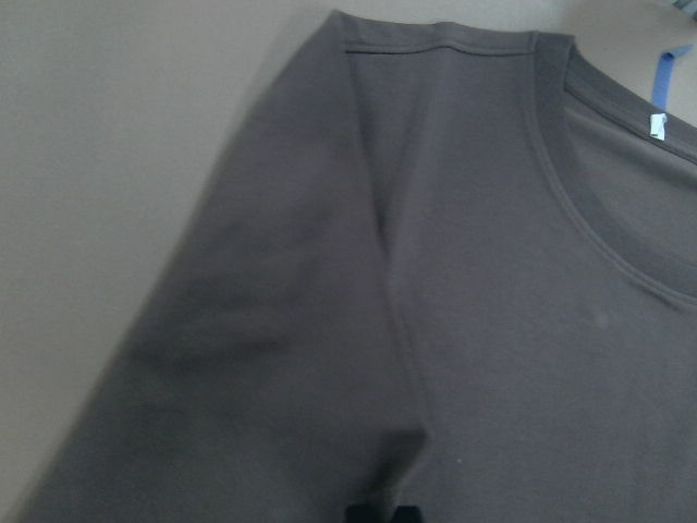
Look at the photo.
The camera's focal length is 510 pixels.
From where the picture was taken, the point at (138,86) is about 8 in away.
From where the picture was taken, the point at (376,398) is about 8 in away.
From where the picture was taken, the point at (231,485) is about 7 in away.
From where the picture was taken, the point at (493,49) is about 10 in away.
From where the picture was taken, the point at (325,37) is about 9 in away.
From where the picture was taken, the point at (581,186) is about 10 in away.
